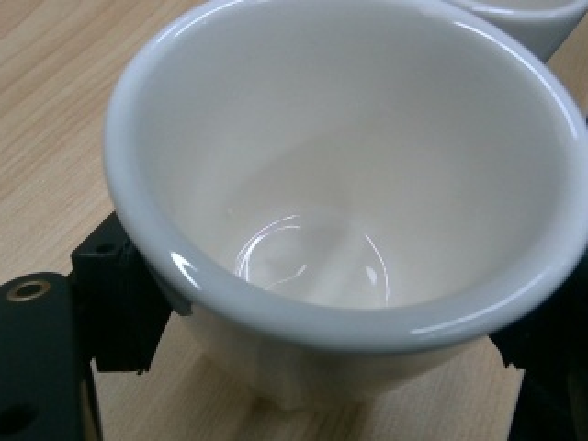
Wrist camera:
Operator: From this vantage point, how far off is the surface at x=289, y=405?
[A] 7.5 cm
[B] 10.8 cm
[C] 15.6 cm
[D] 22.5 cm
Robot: B
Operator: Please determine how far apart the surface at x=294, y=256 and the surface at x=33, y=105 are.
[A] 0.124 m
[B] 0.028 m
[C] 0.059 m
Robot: A
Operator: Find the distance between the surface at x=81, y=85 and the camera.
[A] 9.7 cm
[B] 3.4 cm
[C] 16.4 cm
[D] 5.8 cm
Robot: C
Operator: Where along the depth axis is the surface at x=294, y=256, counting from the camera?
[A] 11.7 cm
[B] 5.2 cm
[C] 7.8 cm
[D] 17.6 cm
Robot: A
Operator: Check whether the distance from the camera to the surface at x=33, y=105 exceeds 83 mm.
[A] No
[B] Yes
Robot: B
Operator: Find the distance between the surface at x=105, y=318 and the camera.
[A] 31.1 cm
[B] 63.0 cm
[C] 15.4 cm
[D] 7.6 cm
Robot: D
